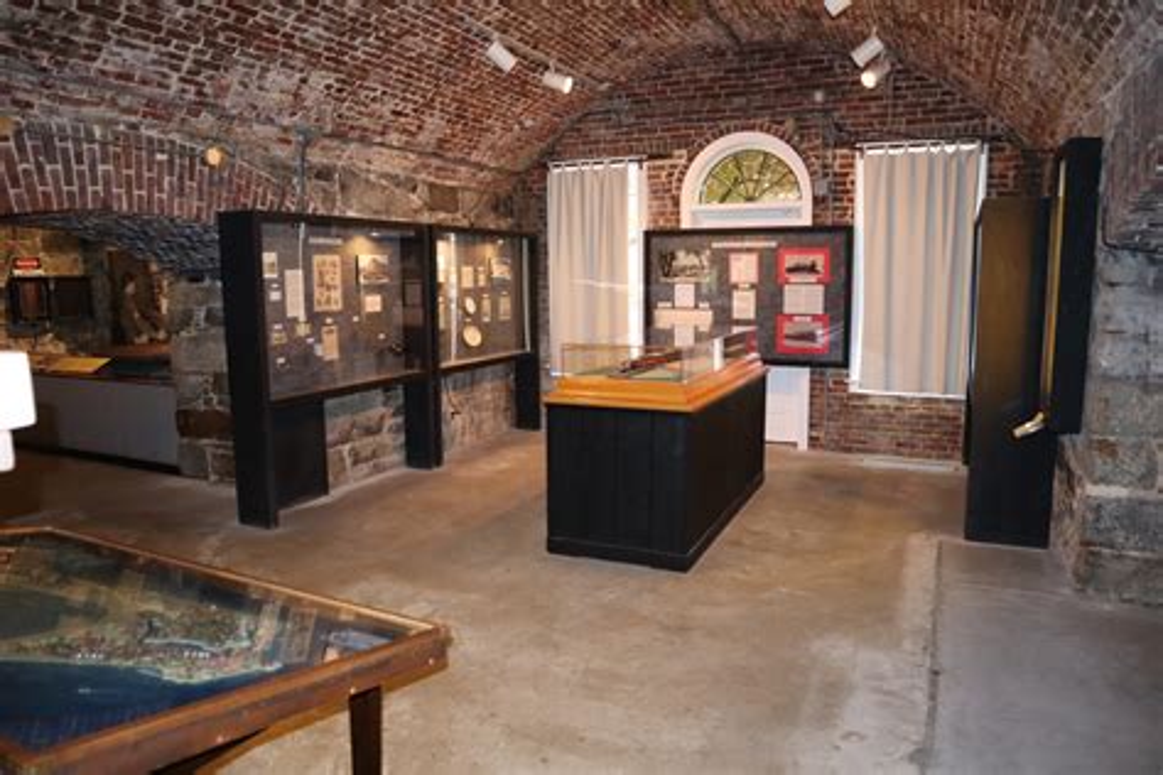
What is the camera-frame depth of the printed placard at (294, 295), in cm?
584.0
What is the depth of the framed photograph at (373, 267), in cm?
665.2
